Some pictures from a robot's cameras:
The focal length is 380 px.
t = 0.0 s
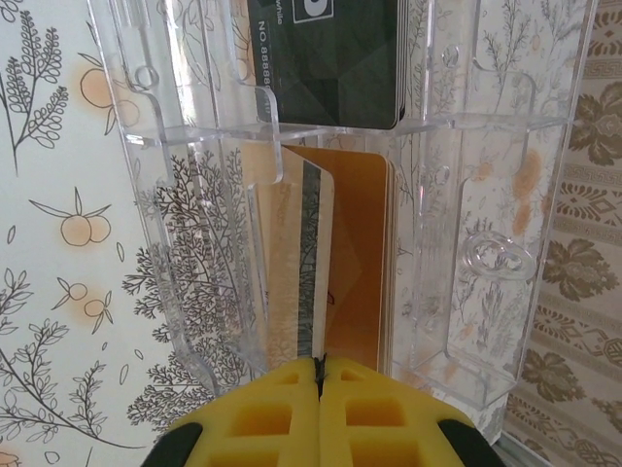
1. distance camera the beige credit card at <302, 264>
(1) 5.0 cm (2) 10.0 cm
(2) 10.0 cm
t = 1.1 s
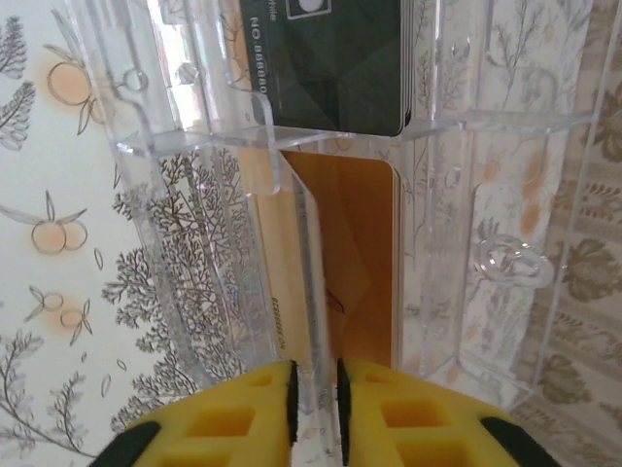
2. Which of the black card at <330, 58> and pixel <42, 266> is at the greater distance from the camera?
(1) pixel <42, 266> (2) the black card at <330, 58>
(1) pixel <42, 266>
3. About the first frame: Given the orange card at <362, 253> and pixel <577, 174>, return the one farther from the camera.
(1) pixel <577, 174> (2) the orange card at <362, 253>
(1) pixel <577, 174>
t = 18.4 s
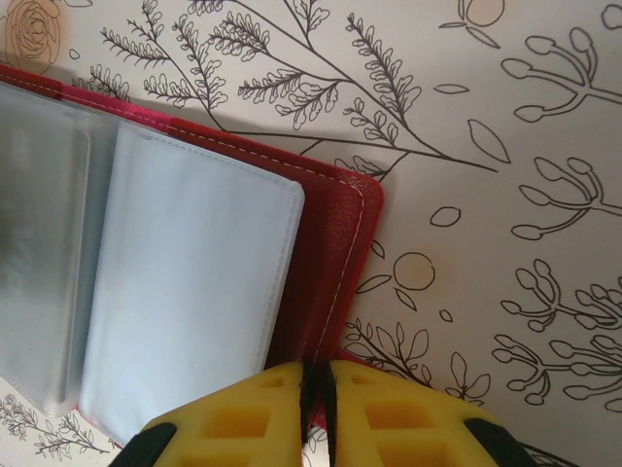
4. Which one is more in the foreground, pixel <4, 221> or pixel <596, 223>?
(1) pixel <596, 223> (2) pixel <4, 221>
(1) pixel <596, 223>
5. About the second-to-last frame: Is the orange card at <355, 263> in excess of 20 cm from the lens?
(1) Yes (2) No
(2) No
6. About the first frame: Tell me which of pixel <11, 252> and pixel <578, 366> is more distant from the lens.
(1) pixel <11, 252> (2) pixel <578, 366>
(2) pixel <578, 366>
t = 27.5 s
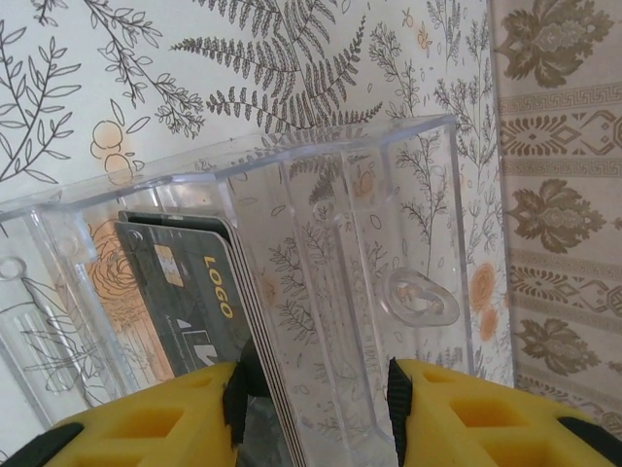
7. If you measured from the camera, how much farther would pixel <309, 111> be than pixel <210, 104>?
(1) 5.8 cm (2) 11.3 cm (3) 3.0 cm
(3) 3.0 cm
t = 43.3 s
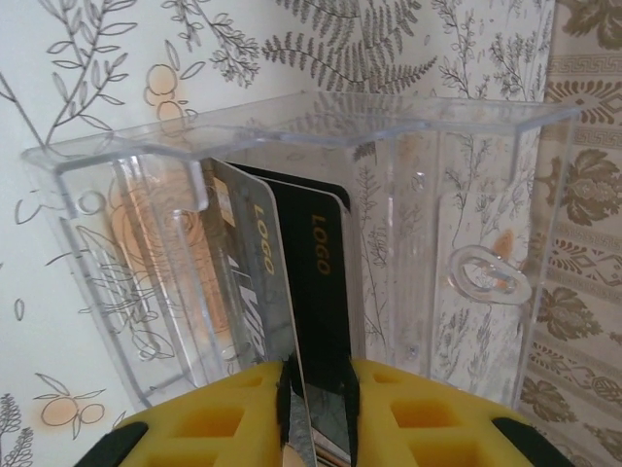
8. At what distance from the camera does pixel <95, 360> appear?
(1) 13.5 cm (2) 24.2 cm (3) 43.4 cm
(1) 13.5 cm
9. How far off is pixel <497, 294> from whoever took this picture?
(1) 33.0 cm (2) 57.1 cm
(1) 33.0 cm
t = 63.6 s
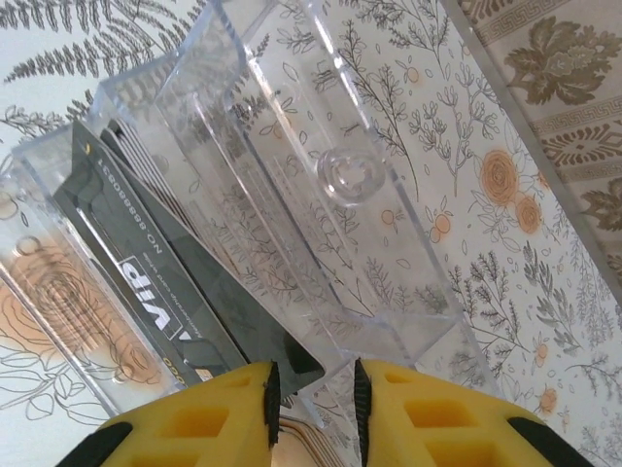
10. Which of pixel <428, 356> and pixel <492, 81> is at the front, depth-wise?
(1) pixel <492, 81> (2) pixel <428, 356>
(2) pixel <428, 356>
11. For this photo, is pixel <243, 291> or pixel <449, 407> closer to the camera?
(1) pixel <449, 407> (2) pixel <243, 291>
(1) pixel <449, 407>
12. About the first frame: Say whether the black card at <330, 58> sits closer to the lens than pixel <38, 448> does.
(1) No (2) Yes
(2) Yes
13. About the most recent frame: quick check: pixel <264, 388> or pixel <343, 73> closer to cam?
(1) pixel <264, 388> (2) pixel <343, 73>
(1) pixel <264, 388>
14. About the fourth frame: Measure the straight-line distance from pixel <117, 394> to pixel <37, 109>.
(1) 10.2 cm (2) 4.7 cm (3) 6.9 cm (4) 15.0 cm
(1) 10.2 cm
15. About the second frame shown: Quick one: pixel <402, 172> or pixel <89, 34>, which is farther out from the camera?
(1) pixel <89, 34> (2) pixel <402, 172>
(2) pixel <402, 172>
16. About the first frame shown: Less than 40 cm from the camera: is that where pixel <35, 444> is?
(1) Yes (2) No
(1) Yes
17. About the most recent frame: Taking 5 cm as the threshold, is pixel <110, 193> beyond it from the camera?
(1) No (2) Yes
(2) Yes
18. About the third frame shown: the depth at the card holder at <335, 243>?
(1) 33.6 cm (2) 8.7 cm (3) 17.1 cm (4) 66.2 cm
(2) 8.7 cm
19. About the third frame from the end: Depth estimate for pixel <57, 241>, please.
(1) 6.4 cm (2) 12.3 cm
(2) 12.3 cm
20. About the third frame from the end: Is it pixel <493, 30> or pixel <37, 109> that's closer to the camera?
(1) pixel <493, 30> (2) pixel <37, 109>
(2) pixel <37, 109>
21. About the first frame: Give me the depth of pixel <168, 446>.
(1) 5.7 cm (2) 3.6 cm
(1) 5.7 cm
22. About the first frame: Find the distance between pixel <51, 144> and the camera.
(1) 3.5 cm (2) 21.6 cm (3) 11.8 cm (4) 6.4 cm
(3) 11.8 cm
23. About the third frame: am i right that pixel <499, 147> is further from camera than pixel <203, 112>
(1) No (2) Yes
(1) No
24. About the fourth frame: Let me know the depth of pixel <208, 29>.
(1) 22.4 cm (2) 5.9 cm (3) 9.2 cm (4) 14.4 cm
(4) 14.4 cm
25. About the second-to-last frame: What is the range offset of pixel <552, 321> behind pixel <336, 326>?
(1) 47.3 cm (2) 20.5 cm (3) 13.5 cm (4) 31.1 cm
(4) 31.1 cm
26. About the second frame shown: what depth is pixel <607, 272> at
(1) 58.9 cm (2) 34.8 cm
(2) 34.8 cm
